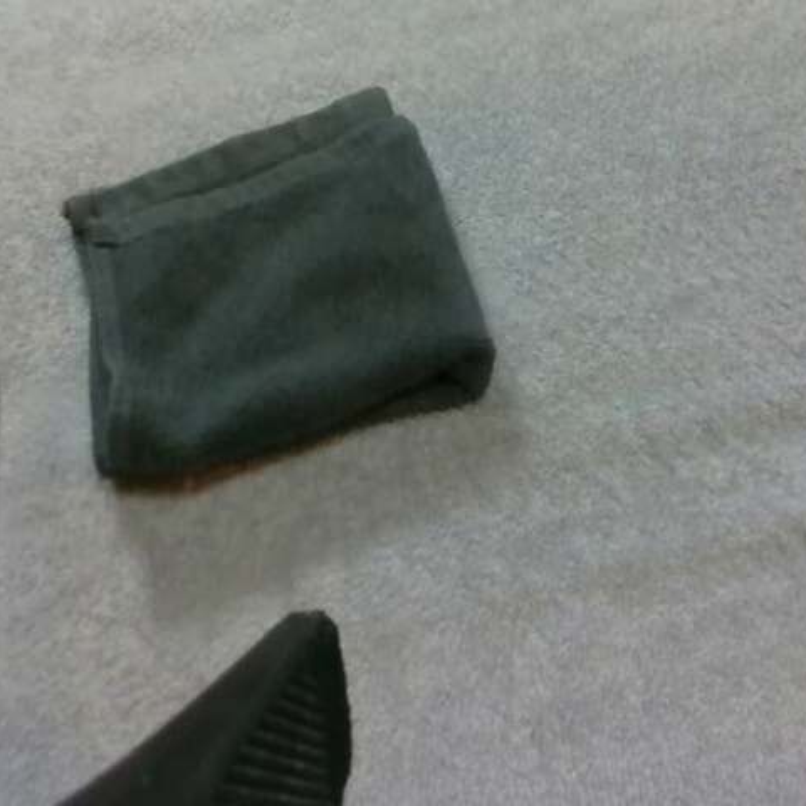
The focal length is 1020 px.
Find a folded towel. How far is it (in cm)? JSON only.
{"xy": [272, 301], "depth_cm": 39.3}
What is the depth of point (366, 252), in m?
0.397
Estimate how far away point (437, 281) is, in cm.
38.5
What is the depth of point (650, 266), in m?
0.414
